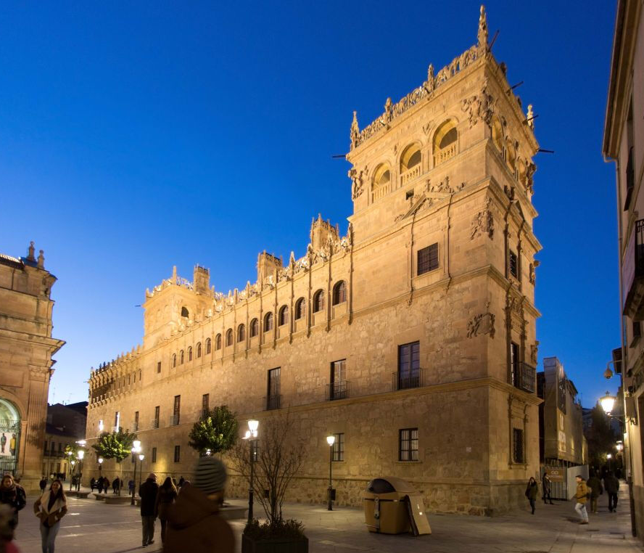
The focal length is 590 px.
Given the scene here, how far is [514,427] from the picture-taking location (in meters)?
24.8

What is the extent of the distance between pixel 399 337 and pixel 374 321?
5.99 feet

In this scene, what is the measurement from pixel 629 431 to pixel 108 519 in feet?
55.3

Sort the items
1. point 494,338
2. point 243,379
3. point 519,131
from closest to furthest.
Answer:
point 494,338 → point 519,131 → point 243,379

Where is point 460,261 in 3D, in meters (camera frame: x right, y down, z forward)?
(5.74, -0.62, 24.42)

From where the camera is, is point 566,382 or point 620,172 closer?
point 620,172

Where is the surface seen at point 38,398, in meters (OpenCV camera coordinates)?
(-16.38, 7.03, 33.40)

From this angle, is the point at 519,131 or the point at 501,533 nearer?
the point at 501,533

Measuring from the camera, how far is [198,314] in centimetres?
4854

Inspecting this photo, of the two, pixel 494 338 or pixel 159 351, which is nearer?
pixel 494 338

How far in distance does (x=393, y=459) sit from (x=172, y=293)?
30.4m

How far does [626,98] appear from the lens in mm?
15386

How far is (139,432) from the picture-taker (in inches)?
1939

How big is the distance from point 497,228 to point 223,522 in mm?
23621

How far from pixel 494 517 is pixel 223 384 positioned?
71.0 ft

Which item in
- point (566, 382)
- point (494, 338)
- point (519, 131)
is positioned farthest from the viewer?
point (566, 382)

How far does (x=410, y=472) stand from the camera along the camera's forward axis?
79.5 ft

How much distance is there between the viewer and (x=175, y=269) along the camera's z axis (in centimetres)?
5112

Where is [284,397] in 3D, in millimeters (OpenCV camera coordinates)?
(-2088, 6725, 32591)

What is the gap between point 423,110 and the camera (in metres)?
28.4

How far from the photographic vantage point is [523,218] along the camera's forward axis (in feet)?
91.3

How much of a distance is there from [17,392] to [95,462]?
27033 millimetres

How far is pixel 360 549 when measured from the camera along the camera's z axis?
12902 millimetres
